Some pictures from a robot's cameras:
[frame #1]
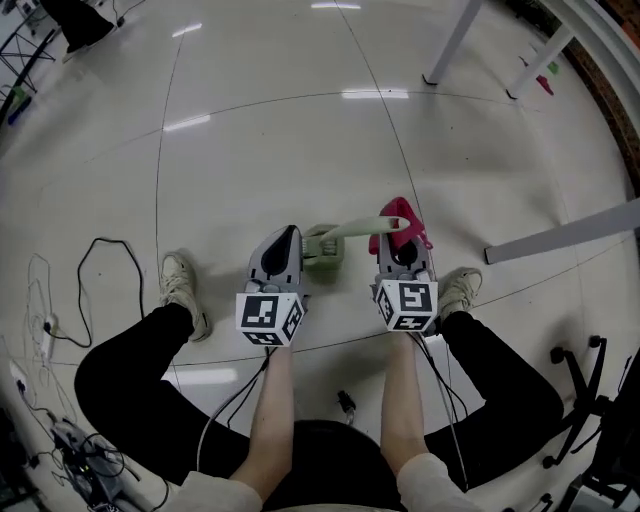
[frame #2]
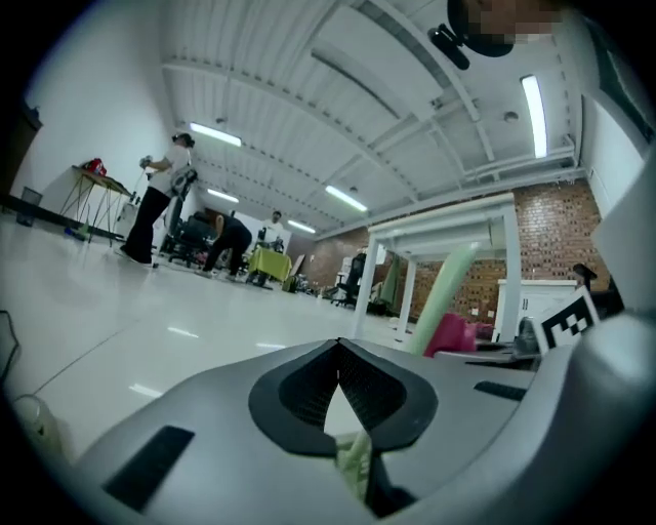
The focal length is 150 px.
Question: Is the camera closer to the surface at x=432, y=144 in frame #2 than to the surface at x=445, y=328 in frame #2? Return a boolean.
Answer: false

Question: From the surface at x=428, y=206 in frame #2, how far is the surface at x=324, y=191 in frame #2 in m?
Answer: Taking depth into account, the surface at x=428, y=206 in frame #2 and the surface at x=324, y=191 in frame #2 are 2.59 meters apart.

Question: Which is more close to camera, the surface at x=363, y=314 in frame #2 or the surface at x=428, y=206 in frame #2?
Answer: Of the surface at x=363, y=314 in frame #2 and the surface at x=428, y=206 in frame #2, nearest the camera position is the surface at x=363, y=314 in frame #2.

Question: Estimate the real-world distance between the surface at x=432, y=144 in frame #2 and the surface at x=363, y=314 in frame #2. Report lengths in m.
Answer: The segment joining the surface at x=432, y=144 in frame #2 and the surface at x=363, y=314 in frame #2 has a length of 2.86 meters.

